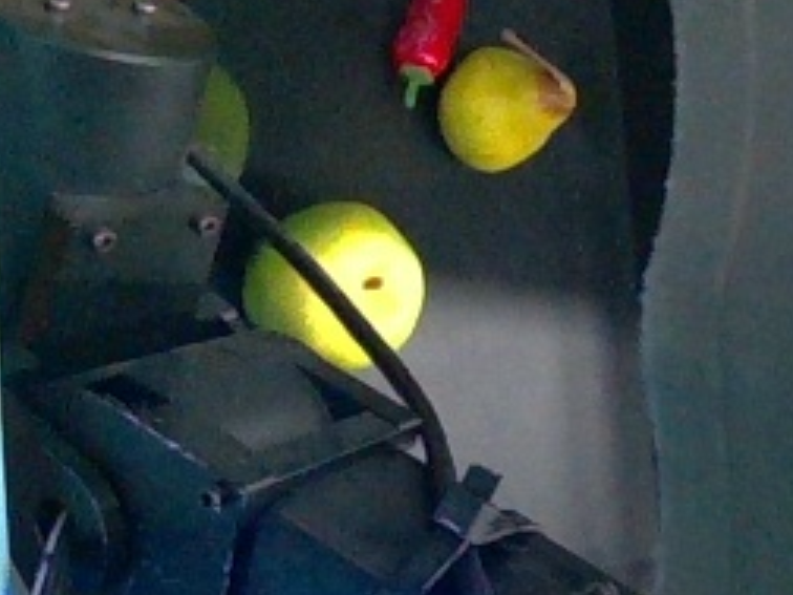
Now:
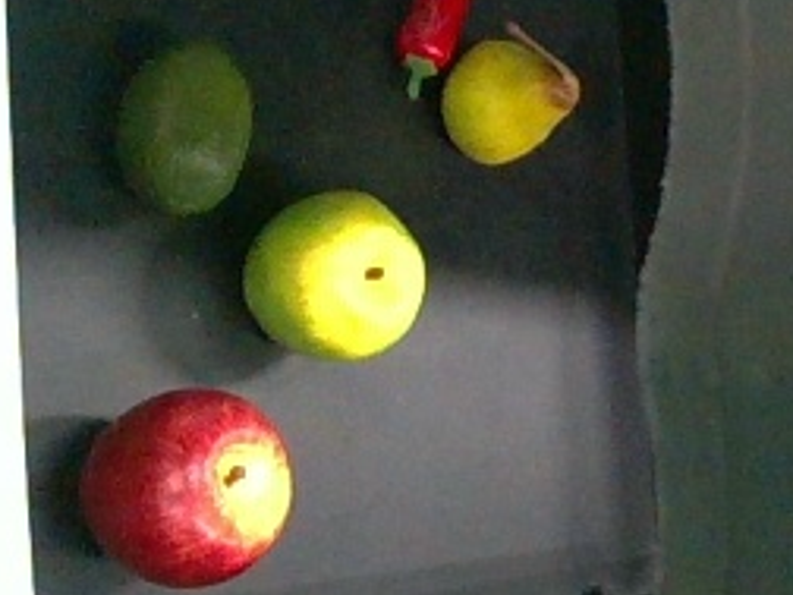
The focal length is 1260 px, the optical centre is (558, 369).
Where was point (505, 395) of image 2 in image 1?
[505, 401]
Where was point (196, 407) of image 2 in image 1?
hidden
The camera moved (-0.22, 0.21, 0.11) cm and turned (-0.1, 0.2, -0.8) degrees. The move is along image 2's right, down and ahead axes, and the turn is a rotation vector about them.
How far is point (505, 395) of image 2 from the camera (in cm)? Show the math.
Same point in image 1: (505, 401)
Lens distortion: small
Without the rotation = (505, 401) rotated by (0.1, -0.2, 0.8) degrees = (500, 398)
Parallax in x = 500 - 505 = -5 px, too small to triangulate
Depth ≈ 75.0 cm
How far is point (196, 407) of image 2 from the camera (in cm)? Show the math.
Same point in image 1: hidden, so can't triangulate
Depth ≈ 49.6 cm
